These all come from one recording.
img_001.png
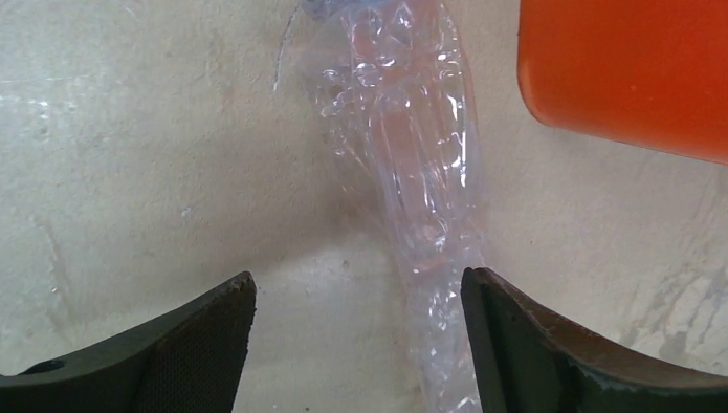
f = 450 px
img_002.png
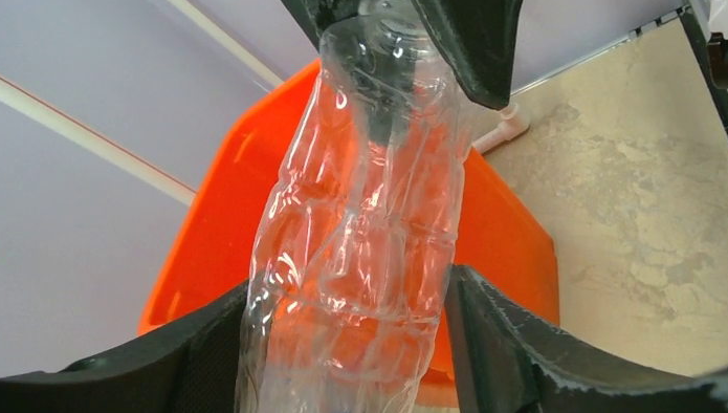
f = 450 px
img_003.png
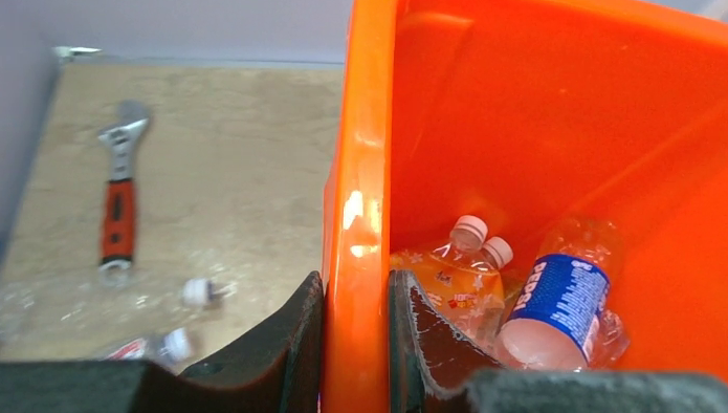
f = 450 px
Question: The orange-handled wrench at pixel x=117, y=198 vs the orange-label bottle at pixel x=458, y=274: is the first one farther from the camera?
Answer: Yes

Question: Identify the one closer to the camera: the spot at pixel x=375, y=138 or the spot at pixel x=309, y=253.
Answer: The spot at pixel x=375, y=138

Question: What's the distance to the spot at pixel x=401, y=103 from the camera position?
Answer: 10.7 inches

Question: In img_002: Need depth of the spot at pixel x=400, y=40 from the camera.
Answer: 5.1 inches

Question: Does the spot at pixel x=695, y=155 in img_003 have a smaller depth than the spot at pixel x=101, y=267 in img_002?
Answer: Yes

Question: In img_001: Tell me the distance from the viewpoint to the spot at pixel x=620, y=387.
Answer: 2.1 inches

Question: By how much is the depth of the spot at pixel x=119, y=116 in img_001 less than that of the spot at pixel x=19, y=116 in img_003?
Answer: 17.5 inches

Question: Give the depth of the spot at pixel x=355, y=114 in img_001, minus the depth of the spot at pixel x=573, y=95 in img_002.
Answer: -21.1 inches

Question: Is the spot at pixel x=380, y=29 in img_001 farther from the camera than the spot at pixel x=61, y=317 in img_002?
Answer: No

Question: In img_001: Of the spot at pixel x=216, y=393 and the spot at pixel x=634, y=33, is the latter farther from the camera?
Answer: Yes

